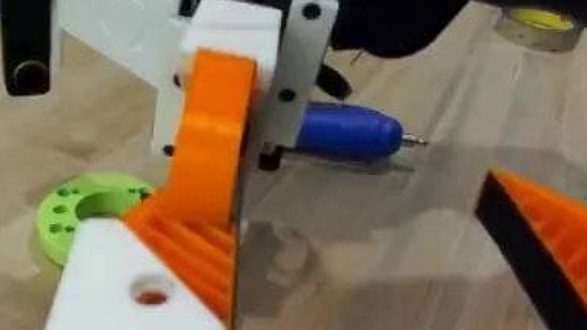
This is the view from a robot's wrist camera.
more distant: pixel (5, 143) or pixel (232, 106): pixel (5, 143)
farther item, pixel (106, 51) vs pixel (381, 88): pixel (381, 88)
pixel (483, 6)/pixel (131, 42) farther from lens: pixel (483, 6)
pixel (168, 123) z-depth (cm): 25.6
